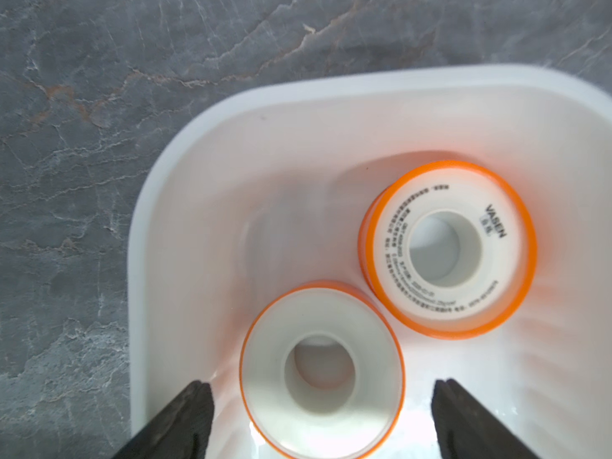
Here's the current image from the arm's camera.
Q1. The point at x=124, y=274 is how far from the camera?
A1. Roughly 162 mm.

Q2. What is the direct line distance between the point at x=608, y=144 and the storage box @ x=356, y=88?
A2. I'd say 77 mm.

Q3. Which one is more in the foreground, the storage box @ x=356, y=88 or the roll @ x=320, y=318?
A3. I'd say the storage box.

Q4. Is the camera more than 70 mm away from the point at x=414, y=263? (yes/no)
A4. Yes

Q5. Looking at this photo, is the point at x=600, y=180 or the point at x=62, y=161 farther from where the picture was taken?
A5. The point at x=62, y=161 is more distant.

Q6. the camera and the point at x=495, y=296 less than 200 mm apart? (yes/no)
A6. Yes

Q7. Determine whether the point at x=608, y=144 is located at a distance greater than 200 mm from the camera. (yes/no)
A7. No

